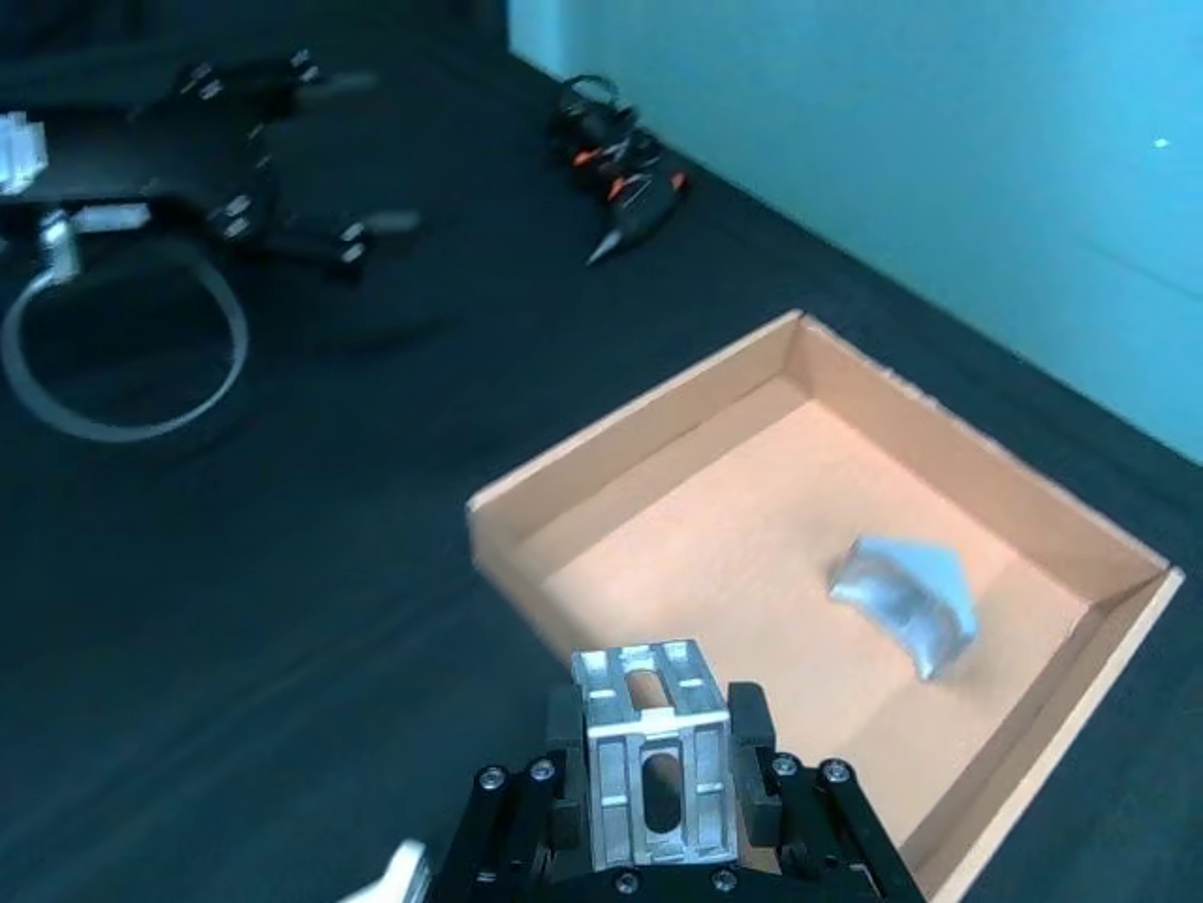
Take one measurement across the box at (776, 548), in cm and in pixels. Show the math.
Actual size: about 20.1 cm
Endpoints: (597, 425), (1066, 746)
Apparent size = sqrt((1066 - 597)^2 + (746 - 425)^2) = 568 px
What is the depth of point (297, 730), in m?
0.26
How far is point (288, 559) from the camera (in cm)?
30.3
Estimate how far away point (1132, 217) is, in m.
0.59
